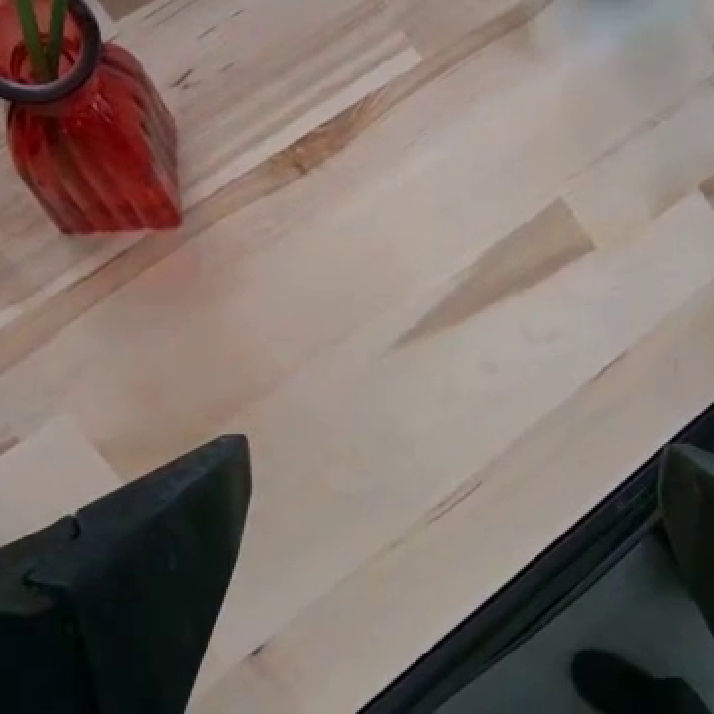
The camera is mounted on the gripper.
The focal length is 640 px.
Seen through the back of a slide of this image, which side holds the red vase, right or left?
Right.
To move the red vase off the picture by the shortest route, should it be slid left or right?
Left.
